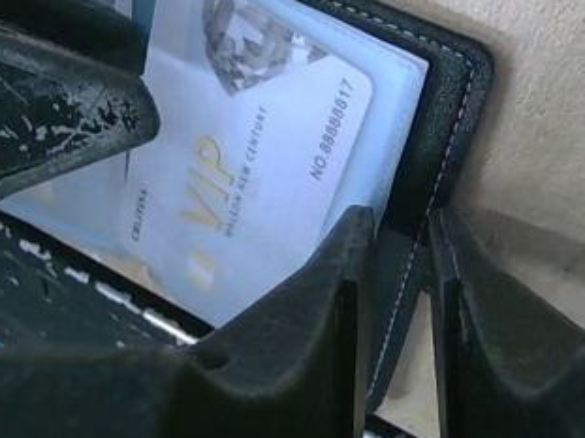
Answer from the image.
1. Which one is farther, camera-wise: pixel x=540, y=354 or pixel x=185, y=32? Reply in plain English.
Of the pair pixel x=540, y=354 and pixel x=185, y=32, the one farther out is pixel x=185, y=32.
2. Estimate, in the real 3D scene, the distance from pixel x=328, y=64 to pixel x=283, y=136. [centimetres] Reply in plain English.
The direct distance between pixel x=328, y=64 and pixel x=283, y=136 works out to 2.1 cm.
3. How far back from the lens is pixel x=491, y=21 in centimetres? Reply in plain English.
Pixel x=491, y=21 appears at a camera distance of 12.8 cm.
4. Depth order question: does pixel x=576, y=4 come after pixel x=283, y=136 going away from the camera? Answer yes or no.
no
